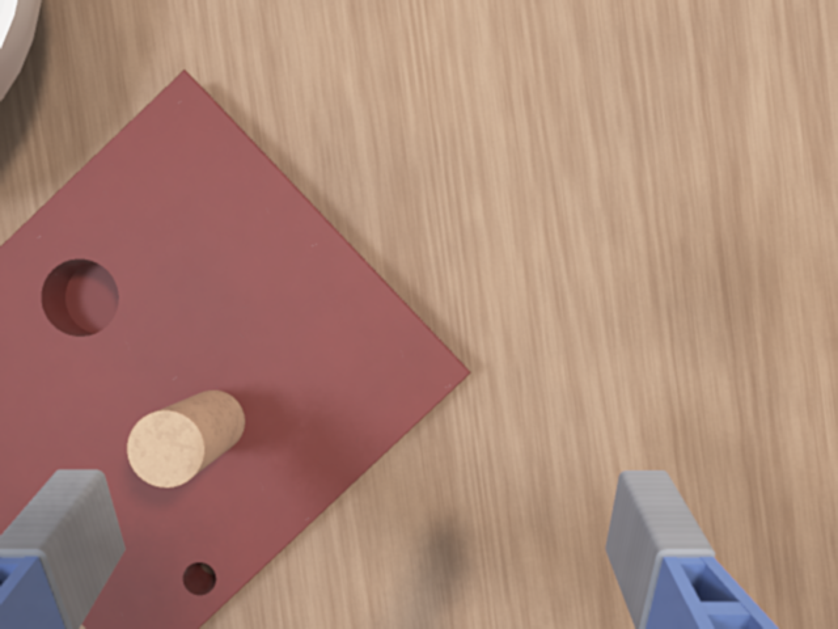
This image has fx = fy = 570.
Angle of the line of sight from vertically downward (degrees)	1
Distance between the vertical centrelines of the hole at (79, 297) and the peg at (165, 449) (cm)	5.4
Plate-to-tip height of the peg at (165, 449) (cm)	3.2
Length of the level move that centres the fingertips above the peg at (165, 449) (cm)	5.1
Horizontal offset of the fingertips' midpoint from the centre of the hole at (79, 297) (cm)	9.9
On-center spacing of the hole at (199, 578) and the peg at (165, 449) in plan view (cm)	4.7
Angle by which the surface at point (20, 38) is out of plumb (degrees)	20
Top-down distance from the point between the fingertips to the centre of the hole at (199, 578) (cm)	7.0
